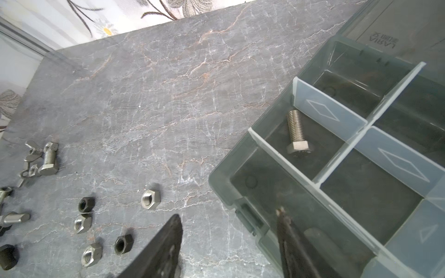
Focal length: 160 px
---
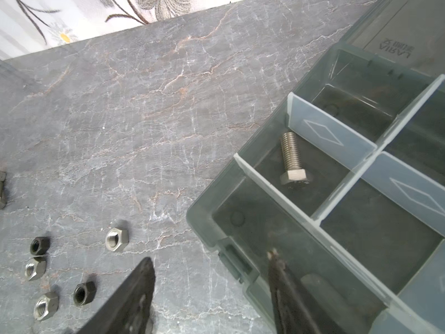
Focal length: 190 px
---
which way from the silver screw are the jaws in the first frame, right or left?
left

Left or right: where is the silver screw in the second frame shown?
right

